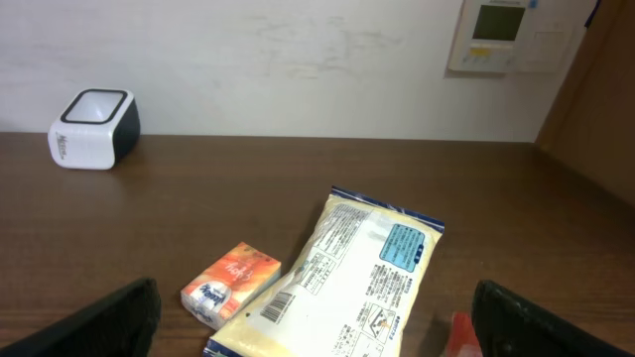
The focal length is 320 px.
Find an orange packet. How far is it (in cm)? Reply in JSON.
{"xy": [232, 282], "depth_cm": 27.6}
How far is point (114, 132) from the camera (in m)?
0.46
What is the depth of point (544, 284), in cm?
33.4
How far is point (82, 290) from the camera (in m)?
0.29
